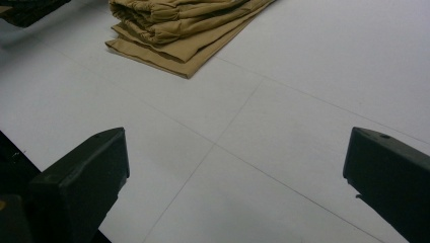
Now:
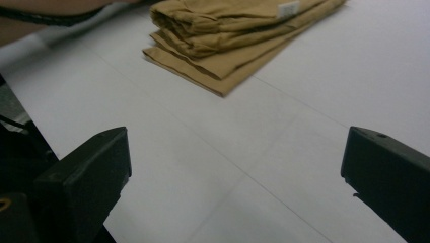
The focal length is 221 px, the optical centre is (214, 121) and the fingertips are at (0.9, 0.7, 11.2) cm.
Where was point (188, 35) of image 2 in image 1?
[149, 24]
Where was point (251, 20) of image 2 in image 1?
[208, 5]
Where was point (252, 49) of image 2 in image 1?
[212, 32]
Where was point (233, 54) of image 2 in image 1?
[195, 38]
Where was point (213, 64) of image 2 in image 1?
[176, 49]
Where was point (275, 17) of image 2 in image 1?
[230, 1]
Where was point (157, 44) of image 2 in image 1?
[120, 35]
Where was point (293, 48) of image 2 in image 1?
[251, 28]
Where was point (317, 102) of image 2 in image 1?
[276, 74]
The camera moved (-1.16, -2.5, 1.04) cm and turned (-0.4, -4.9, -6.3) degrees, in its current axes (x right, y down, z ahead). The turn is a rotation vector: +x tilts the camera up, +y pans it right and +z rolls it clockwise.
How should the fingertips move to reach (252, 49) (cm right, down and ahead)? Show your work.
Match in image 1: (212, 32)
Lens distortion: small
With the camera's turn undone = (212, 32) rotated by (0.4, 4.9, 6.3) degrees = (241, 31)
Parallax in y = 31 − 49 = -18 px
Pixels from centre = 31 − 121 = -90 px
Depth = (focal length × move down − pixels from centre × move ahead) ÷ parallax = (221 × (-2.5) − (-90) × 1.04) ÷ (-18) = (-552.5 − (-93.6)) ÷ (-18) = -458.9 ÷ (-18) = 25.5 cm
Right of the camera = (x − centre x) × depth ÷ focal length = (252 − 214) × 25.5 ÷ 221 = 4.4 cm
Down from the camera = (y − centre y) × depth ÷ focal length = (49 − 121) × 25.5 ÷ 221 = -8.3 cm
From the fingertips = (right, down, depth) − fingertips = (4.4, -8.3, 25.5) − (0.9, 0.7, 11.2) = (3.5, -9.0, 14.3) cm
Is that point where the fingertips would close? no
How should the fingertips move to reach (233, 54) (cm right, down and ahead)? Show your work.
Match in image 1: (195, 38)
Lens distortion: small
With the camera's turn undone = (195, 38) rotated by (0.4, 4.9, 6.3) degrees = (223, 36)
Parallax in y = 36 − 54 = -18 px
Pixels from centre = 36 − 121 = -85 px
Depth = (focal length × move down − pixels from centre × move ahead) ÷ parallax = (221 × (-2.5) − (-85) × 1.04) ÷ (-18) = (-552.5 − (-88.4)) ÷ (-18) = -464.1 ÷ (-18) = 25.8 cm
Right of the camera = (x − centre x) × depth ÷ focal length = (233 − 214) × 25.8 ÷ 221 = 2.2 cm
Down from the camera = (y − centre y) × depth ÷ focal length = (54 − 121) × 25.8 ÷ 221 = -7.8 cm
From the fingertips = (right, down, depth) − fingertips = (2.2, -7.8, 25.8) − (0.9, 0.7, 11.2) = (1.3, -8.5, 14.6) cm
Is that point where the fingertips would close? no
